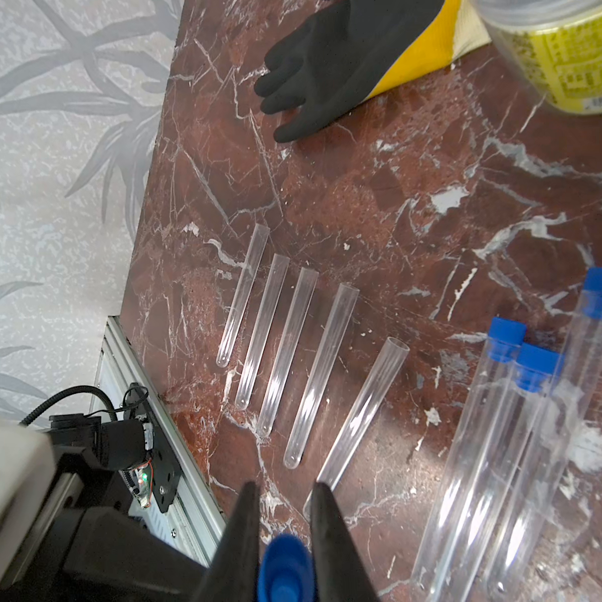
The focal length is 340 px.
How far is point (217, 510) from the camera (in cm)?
37.2
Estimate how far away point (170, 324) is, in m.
0.489
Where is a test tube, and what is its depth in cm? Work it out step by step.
Pixel: (342, 308)
Endpoints: (287, 467), (350, 285)
Apparent span = √((350 - 287)² + (467 - 285)²) = 193 px
Real span ≈ 15.6 cm
Depth = focal length · real span / apparent span = 340 · 15.6 / 193 = 27.5 cm
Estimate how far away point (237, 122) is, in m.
0.395
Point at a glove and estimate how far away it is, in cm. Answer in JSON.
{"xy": [362, 46], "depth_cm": 24.4}
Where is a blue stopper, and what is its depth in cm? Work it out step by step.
Pixel: (536, 360)
Endpoints: (527, 390), (541, 348)
Apparent span = √((541 - 527)² + (390 - 348)²) = 44 px
Real span ≈ 2.0 cm
Depth = focal length · real span / apparent span = 340 · 2.0 / 44 = 15.5 cm
